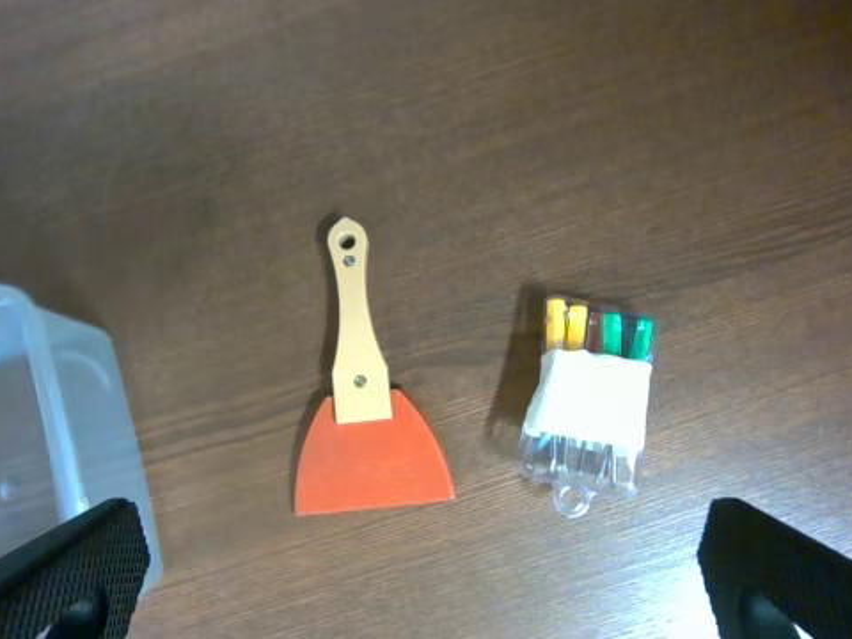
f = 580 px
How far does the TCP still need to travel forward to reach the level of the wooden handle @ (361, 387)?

23.1 cm.

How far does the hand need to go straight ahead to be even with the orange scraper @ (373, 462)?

21.2 cm.

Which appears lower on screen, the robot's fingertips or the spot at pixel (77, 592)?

The spot at pixel (77, 592).

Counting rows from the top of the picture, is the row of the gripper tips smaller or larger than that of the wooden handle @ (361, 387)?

Larger.

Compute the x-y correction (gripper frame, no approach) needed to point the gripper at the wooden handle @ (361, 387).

Left 3.4 cm, then down 11.4 cm.

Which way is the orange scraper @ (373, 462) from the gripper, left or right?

Left.

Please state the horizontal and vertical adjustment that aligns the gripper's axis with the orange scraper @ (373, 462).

Left 2.6 cm, then down 15.5 cm.

